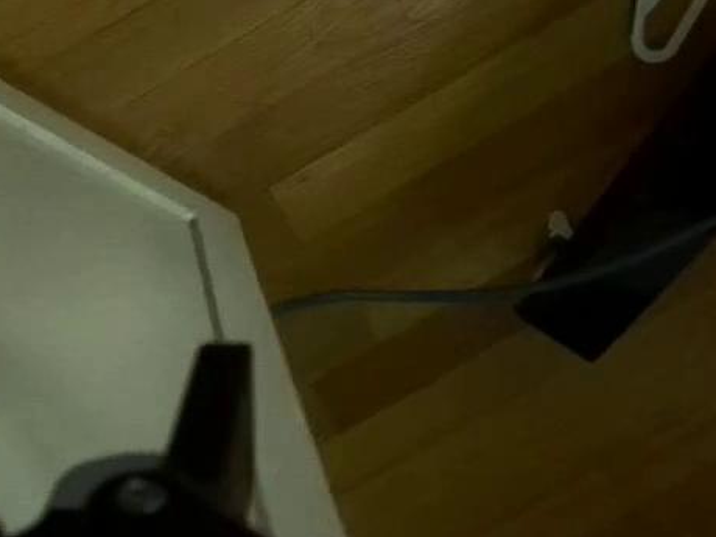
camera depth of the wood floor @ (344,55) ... 89 cm
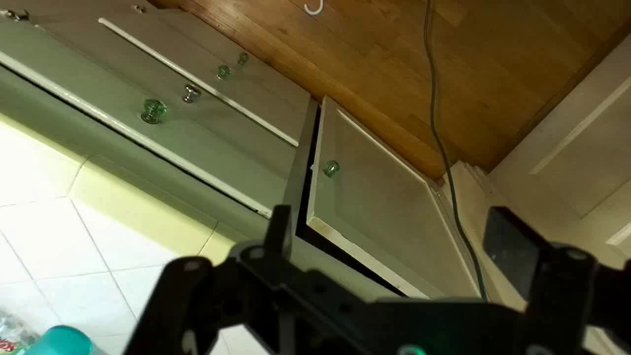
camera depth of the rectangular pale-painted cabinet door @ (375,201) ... 76 cm
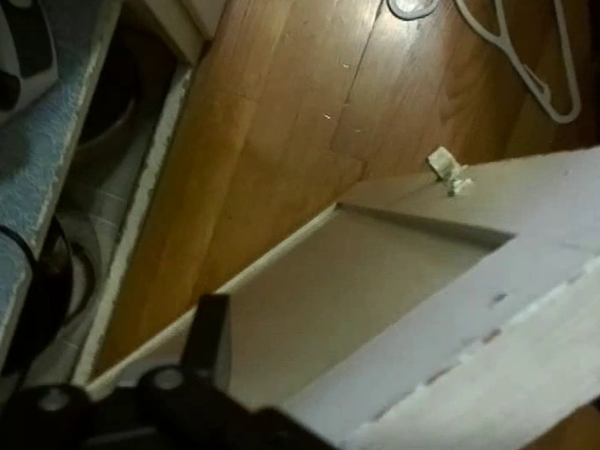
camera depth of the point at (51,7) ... 55 cm
